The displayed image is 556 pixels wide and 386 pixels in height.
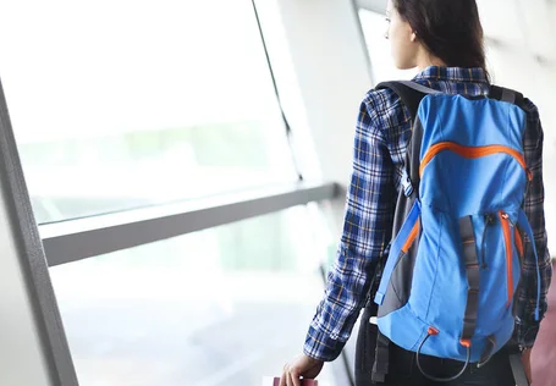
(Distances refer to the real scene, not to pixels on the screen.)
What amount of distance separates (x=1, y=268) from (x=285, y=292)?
1.97m

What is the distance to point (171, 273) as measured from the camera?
2.56 meters

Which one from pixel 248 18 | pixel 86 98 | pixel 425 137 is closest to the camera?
pixel 425 137

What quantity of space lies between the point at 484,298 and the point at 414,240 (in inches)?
6.2

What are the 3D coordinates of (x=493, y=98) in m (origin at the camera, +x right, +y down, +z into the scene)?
(0.40, -0.18, 1.43)

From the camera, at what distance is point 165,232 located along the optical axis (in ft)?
6.96

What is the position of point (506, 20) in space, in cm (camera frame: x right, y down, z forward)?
(199, -150, 663)

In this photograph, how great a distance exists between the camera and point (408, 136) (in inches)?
53.5

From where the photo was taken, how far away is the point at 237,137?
309cm

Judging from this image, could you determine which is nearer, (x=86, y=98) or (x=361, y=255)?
(x=361, y=255)

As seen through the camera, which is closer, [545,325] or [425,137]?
[425,137]

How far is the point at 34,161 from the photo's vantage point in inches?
81.1

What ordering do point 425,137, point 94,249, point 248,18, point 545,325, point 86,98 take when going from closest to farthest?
point 425,137
point 94,249
point 86,98
point 248,18
point 545,325

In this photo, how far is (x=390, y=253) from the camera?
1373mm

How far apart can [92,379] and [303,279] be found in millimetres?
1400

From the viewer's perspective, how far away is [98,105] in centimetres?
237

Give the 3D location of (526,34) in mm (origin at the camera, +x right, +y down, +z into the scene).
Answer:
(2217, -1414, 6804)

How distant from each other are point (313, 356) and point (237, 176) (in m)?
1.67

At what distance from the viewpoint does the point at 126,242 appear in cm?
194

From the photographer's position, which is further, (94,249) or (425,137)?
(94,249)

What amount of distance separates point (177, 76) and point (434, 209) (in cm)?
166

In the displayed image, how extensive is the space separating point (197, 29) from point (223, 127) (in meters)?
0.39

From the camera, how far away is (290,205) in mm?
2920
